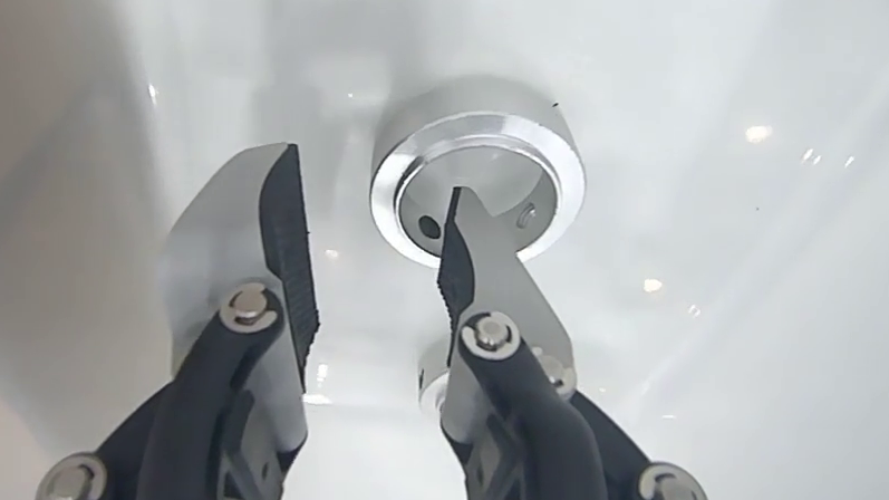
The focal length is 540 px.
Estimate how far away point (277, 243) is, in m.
0.10
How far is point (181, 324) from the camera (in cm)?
9.2
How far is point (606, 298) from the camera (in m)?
0.17
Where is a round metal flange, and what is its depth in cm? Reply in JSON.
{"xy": [490, 136], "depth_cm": 11.8}
